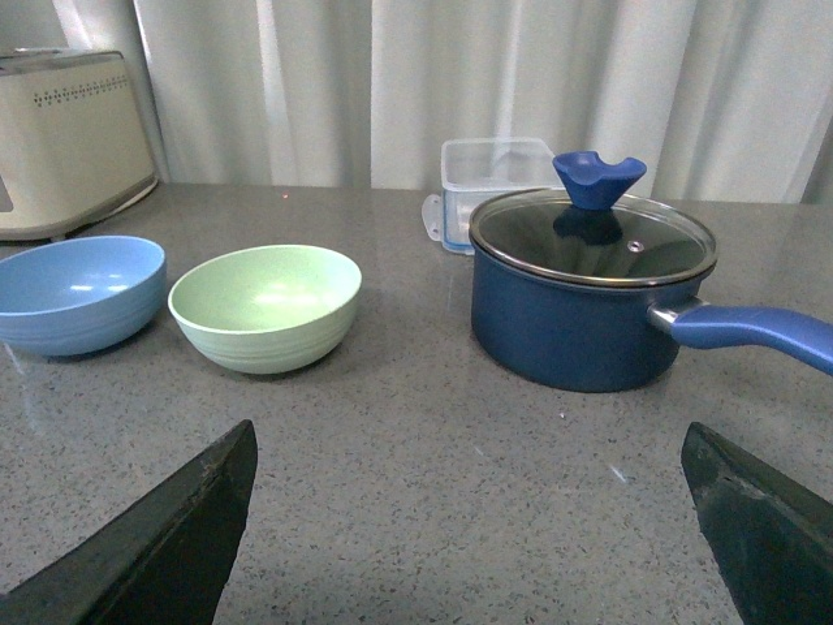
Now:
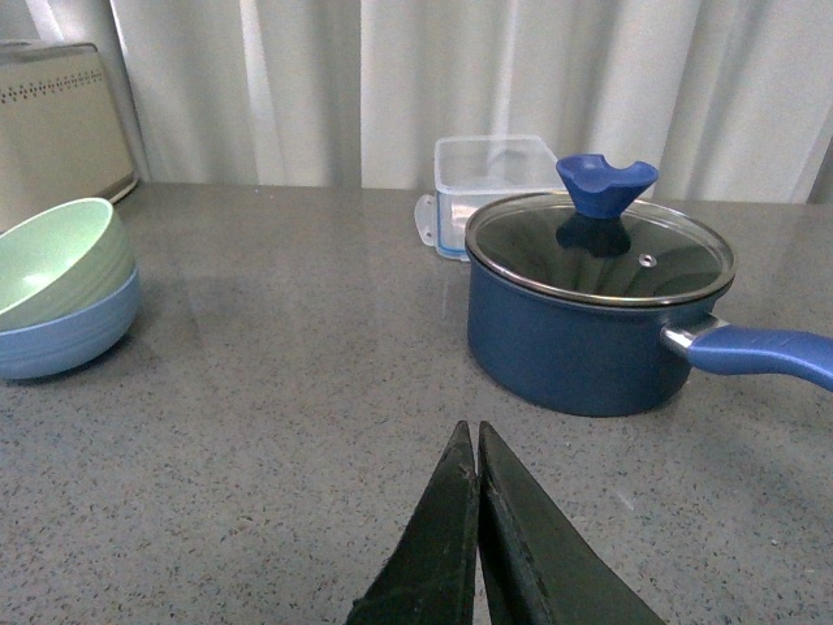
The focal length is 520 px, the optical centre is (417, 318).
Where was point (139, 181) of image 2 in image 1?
[160, 182]
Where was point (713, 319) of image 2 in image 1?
[697, 301]
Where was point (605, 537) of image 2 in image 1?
[595, 493]
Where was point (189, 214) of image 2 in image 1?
[207, 212]
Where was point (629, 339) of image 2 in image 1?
[618, 317]
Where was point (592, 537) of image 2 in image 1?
[583, 493]
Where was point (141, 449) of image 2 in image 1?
[172, 418]
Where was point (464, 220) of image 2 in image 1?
[468, 214]
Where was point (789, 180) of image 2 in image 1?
[783, 181]
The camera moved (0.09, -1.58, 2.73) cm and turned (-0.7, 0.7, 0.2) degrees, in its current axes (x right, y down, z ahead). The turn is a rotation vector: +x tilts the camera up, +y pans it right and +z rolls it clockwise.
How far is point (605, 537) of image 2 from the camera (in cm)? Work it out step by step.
Same point in image 1: (595, 493)
Lens distortion: small
Without the rotation = (595, 493) rotated by (0.7, -0.7, -0.2) degrees = (588, 485)
Parallax in y = 485 − 537 = -52 px
Pixels from centre = 485 − 318 = 167 px
Depth = (focal length × move down − pixels from centre × move ahead) ÷ parallax = (520 × (-1.58) − 167 × 2.73) ÷ (-52) = (-821.6 − 455.91) ÷ (-52) = -1277.51 ÷ (-52) = 24.6 cm
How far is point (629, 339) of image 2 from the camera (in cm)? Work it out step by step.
Same point in image 1: (618, 317)
Lens distortion: small
Without the rotation = (618, 317) rotated by (0.7, -0.7, -0.2) degrees = (611, 310)
Parallax in y = 310 − 339 = -29 px
Pixels from centre = 310 − 318 = -8 px
Depth = (focal length × move down − pixels from centre × move ahead) ÷ parallax = (520 × (-1.58) − (-8) × 2.73) ÷ (-29) = (-821.6 − (-21.84)) ÷ (-29) = -799.76 ÷ (-29) = 27.6 cm
